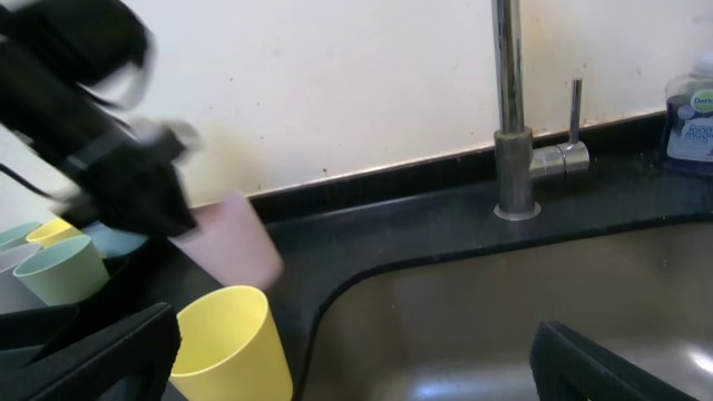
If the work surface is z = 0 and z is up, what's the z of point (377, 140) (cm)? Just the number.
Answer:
8.0
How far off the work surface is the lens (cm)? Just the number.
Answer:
23.4
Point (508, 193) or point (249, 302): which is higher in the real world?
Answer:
point (249, 302)
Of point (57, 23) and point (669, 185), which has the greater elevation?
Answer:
point (57, 23)
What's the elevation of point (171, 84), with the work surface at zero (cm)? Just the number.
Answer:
20.6
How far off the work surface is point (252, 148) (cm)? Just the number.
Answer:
10.4
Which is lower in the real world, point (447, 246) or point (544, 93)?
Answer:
point (447, 246)
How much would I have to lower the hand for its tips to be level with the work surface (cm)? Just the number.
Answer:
15.9
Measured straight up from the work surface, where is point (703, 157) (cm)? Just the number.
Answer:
1.7
